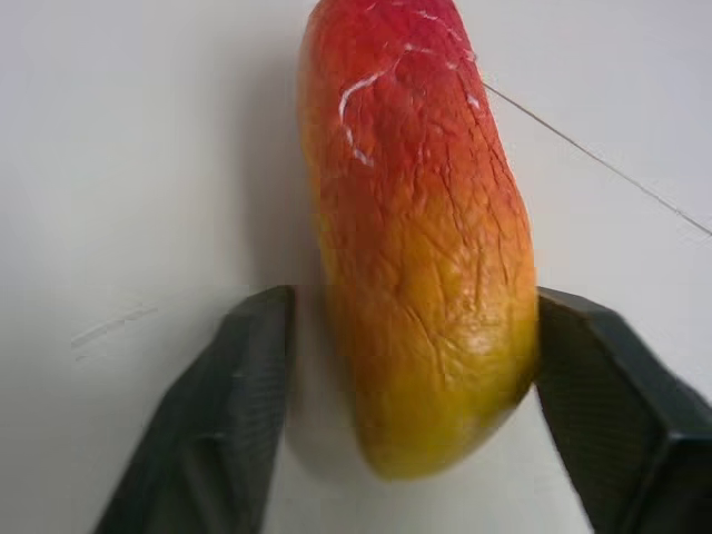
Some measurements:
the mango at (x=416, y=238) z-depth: 7.1 cm
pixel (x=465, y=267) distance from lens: 7.0 cm
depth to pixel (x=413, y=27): 8.3 cm
